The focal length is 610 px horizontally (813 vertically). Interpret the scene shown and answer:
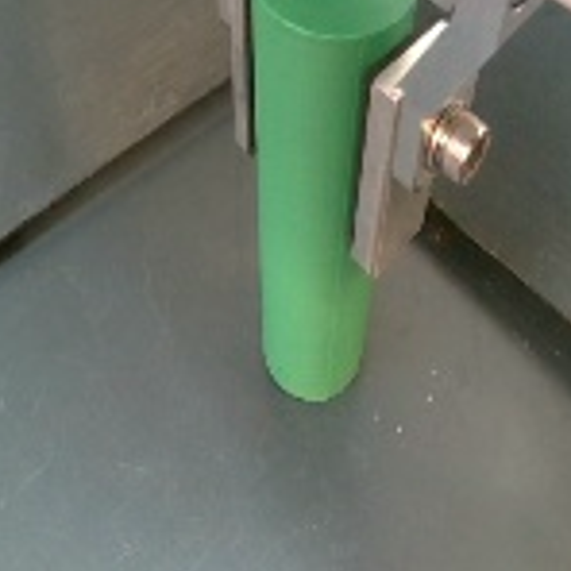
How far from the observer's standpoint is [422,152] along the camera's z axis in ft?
0.39

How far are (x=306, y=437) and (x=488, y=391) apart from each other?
0.190 feet

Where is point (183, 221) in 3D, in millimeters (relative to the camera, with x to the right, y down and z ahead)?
(-39, -18, 229)

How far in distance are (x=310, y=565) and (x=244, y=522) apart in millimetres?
21

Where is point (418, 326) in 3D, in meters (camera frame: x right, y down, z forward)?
(0.044, 0.010, 0.201)

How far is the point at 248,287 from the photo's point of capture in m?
0.21

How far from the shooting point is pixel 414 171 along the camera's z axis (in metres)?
0.12

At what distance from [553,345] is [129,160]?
0.543ft

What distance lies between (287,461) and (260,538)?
0.064 ft

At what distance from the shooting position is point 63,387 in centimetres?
19.5

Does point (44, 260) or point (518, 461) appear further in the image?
point (44, 260)

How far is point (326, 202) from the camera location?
0.470 feet

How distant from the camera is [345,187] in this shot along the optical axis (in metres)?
0.14

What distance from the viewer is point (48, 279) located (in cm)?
21.8

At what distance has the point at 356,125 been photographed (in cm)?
13.1

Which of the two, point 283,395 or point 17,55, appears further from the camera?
point 17,55

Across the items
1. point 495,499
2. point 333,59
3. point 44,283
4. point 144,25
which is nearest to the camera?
point 333,59

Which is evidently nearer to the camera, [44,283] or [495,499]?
[495,499]

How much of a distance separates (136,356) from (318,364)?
2.45 inches

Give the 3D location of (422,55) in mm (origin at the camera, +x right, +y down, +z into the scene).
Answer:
(26, -32, 113)

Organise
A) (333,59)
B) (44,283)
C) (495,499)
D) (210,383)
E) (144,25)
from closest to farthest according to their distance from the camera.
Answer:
1. (333,59)
2. (495,499)
3. (210,383)
4. (44,283)
5. (144,25)

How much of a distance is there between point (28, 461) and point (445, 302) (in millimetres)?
139

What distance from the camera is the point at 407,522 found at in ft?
0.55
